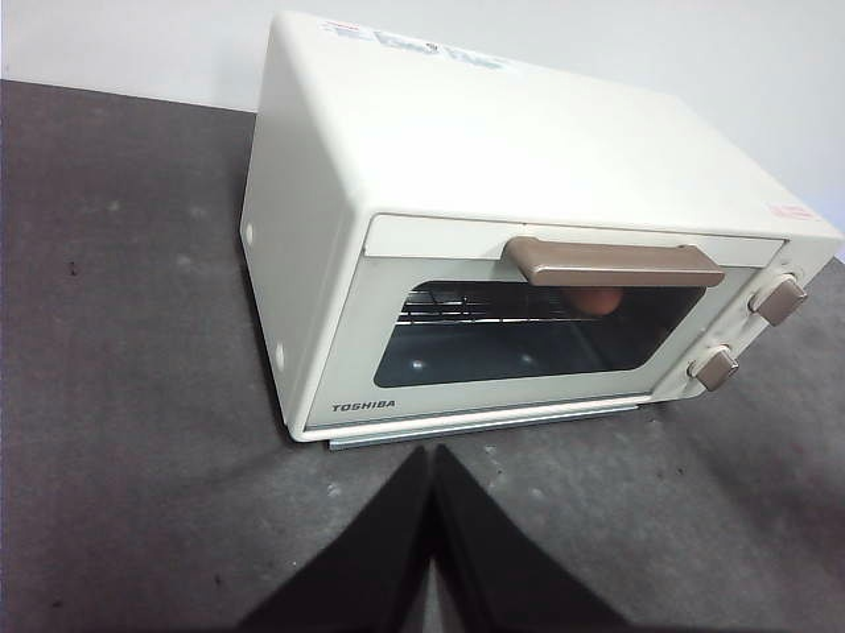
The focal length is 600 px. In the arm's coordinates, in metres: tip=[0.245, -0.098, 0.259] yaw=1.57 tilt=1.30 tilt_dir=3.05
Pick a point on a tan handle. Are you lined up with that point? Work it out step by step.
Tan handle: pixel (547, 263)
Where the gripper would land if lowered straight down: below the image
Error right in the image ≈ 0.066 m
Error up in the image ≈ 0.161 m
Image right, in the arm's axes = (cos(yaw), sin(yaw)) = (cos(1.57), sin(1.57)) = (0.001, 1.000)
Image up, in the arm's axes = (-sin(yaw), cos(yaw)) = (-1.000, 0.001)
Move = error right * image right + error up * image up = 0.066 * (0.001, 1.000) + 0.161 * (-1.000, 0.001) = (-0.161, 0.066) m
Goal = tip + move = (0.245, -0.098) + (-0.161, 0.066) = (0.084, -0.032) m
Distance to move = sqrt((-0.161)^2 + 0.066^2) = 0.174 m
Lined up (within 0.02 m)? 0.174 >= 0.02, so no
